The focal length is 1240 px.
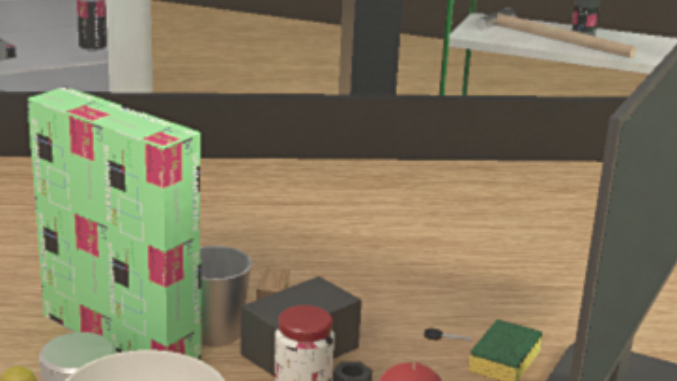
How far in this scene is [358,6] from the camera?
2.37m

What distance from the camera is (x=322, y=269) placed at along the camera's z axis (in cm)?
161.9

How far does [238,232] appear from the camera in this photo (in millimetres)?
1709

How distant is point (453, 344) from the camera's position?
1.46 m

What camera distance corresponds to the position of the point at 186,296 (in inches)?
52.96

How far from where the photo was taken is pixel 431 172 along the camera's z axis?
192.8 cm

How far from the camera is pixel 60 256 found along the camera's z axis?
141.4 centimetres

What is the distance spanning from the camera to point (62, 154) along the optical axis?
135.2 cm

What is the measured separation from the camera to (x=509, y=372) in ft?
4.54

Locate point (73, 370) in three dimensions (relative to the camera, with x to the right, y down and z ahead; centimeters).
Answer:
(-28.4, 19.4, 130.7)

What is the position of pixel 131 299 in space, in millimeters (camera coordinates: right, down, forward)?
(-228, 121, 1356)

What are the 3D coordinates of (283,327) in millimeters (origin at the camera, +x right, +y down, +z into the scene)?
(-57, 143, 1283)
